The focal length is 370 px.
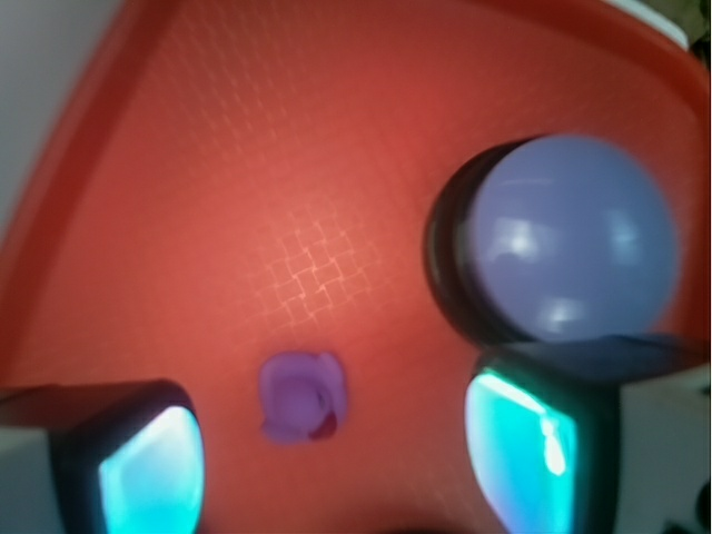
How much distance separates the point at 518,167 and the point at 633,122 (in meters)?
0.09

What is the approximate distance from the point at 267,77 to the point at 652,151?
6.84 inches

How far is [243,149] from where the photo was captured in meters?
0.15

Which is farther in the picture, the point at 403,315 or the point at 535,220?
the point at 403,315

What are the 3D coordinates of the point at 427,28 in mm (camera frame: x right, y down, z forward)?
(40, -110, 159)

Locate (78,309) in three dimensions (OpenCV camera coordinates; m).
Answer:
(-0.109, 0.016, 0.149)

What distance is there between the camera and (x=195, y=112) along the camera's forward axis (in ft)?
0.52

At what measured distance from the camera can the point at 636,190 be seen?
0.11 m

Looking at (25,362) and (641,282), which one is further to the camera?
(25,362)

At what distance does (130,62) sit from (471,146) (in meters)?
0.16

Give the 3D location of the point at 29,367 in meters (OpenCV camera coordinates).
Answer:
(-0.132, 0.041, 0.146)

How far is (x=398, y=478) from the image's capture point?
0.14m

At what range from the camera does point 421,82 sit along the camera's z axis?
0.16 metres

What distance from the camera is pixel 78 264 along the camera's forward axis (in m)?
0.15

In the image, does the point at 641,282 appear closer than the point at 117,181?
Yes

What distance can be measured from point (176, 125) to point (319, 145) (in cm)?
6.4

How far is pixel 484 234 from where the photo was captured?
0.375 feet

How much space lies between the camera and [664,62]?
0.15 meters

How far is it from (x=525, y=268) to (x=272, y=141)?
11.0 centimetres

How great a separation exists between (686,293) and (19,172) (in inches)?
11.84

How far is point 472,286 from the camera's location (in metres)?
0.12
